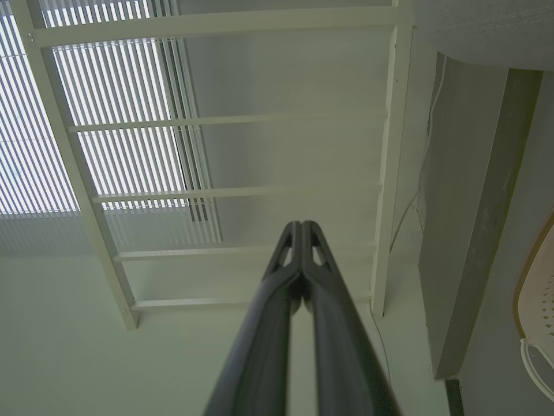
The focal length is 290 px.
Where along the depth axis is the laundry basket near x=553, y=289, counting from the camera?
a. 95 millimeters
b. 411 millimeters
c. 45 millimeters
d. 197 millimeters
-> b. 411 millimeters
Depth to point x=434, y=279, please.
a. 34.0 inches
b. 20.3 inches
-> a. 34.0 inches
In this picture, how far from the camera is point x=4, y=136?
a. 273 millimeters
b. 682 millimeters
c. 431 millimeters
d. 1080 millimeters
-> d. 1080 millimeters
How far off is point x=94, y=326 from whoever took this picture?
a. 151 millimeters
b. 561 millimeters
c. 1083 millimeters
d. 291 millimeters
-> c. 1083 millimeters
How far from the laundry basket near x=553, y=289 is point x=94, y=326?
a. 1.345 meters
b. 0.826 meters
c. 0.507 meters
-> a. 1.345 meters
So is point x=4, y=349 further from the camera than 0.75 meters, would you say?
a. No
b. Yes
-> b. Yes
